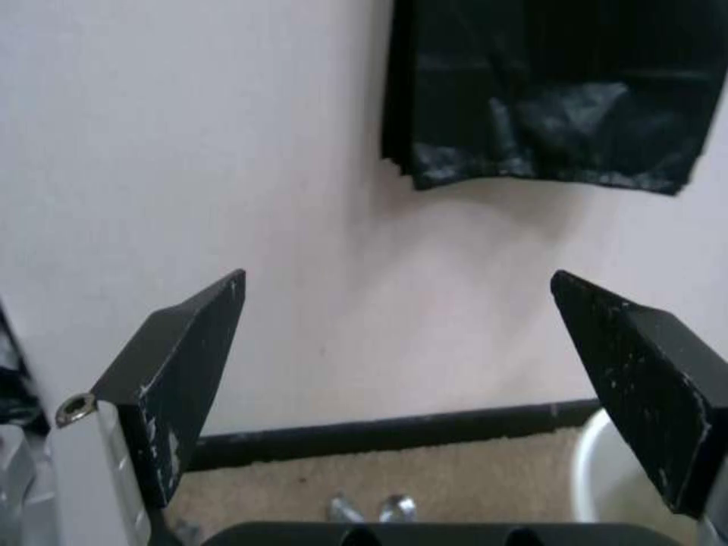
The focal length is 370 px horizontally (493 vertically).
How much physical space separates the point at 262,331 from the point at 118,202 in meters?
0.197

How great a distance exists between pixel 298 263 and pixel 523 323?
0.343 m

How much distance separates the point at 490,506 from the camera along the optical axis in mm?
576

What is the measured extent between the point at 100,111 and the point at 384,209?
0.300 meters

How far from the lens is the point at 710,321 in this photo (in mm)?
615

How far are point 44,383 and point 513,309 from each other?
2.080 ft

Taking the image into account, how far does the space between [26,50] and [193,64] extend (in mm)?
140

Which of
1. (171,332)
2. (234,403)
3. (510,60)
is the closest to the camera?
(171,332)

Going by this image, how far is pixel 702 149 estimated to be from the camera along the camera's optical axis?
37.4 cm

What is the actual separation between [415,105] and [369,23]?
0.082 meters

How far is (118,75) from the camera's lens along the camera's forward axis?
0.344 metres

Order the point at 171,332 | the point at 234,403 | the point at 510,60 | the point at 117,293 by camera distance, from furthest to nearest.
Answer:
the point at 234,403 → the point at 117,293 → the point at 510,60 → the point at 171,332

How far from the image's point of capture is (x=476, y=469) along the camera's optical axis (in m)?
0.613

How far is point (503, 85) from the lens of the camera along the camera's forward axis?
1.146 ft

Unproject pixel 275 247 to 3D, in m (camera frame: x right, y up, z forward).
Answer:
(-0.107, 0.027, 0.442)

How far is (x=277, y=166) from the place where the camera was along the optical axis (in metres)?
0.403

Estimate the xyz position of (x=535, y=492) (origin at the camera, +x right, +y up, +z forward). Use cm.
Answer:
(27.8, -26.4, 60.3)

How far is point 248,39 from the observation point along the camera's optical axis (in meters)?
0.349

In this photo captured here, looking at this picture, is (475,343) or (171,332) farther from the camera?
(475,343)

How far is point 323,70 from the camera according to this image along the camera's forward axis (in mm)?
371

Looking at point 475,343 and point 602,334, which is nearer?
point 602,334

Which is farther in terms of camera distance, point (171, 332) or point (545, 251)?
point (545, 251)

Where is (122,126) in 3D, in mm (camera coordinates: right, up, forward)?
(-240, 112, 361)
